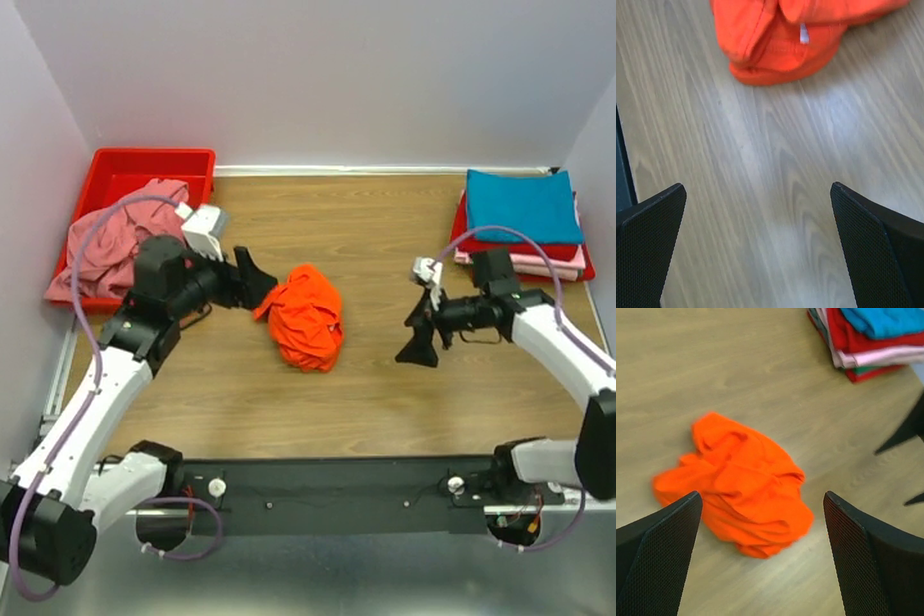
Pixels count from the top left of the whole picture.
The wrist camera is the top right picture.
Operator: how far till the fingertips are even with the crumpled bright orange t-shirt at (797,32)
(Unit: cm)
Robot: 13.9 cm
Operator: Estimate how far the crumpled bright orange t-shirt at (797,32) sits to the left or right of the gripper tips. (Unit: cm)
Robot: 3.3 cm to the right
